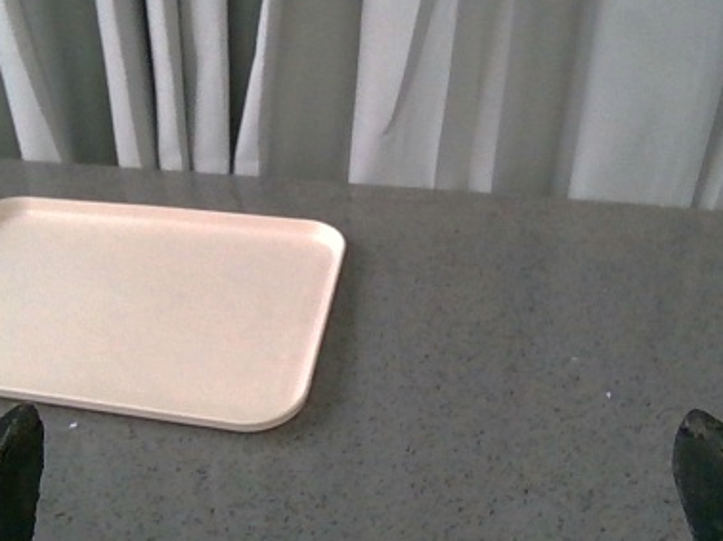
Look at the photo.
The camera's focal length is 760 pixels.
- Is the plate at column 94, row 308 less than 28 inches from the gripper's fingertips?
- yes
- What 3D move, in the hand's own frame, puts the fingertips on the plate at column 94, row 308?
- 5.9 inches left; 8.8 inches down; 14.2 inches forward
